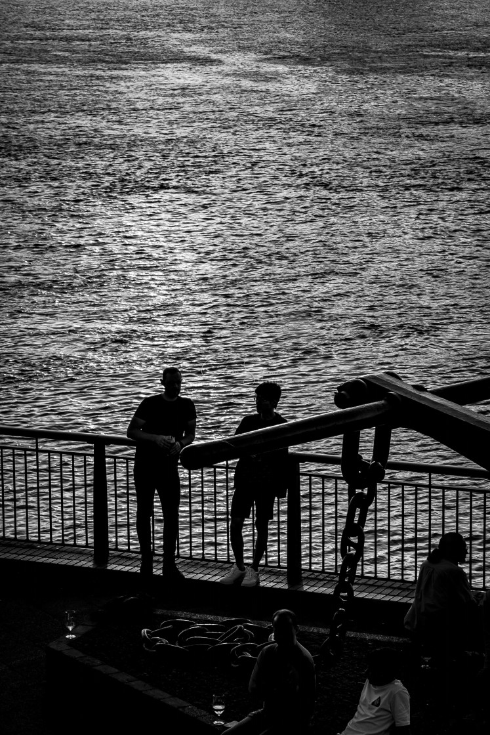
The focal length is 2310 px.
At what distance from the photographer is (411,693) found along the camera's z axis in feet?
50.1

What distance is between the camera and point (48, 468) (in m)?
21.2

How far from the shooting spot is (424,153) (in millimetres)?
61031

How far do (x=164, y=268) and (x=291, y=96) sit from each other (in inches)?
1481

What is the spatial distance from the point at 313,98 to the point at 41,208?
90.8ft

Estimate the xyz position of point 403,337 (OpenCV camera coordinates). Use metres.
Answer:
(2.29, -0.43, 33.50)

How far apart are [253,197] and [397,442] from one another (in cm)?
2725

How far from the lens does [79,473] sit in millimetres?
24187

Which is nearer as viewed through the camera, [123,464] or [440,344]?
[123,464]

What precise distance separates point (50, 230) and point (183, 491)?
82.9ft

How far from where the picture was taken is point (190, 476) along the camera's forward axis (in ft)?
77.0

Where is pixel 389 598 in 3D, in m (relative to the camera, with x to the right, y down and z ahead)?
(1.12, 1.79, 17.95)

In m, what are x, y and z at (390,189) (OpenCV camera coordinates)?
(3.35, -4.10, 53.25)

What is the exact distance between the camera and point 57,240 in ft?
150

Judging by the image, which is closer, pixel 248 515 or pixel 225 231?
pixel 248 515

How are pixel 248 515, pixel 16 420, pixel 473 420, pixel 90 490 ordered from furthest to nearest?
pixel 16 420
pixel 90 490
pixel 248 515
pixel 473 420

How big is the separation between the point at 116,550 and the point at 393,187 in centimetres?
3403

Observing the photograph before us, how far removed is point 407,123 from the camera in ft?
229

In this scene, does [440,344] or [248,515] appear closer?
[248,515]

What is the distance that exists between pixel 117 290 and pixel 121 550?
19.3 meters

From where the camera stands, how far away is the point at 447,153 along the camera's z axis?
60812 millimetres

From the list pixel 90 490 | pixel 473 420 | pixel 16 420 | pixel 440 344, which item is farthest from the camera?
pixel 440 344

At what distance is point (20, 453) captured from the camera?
21937mm
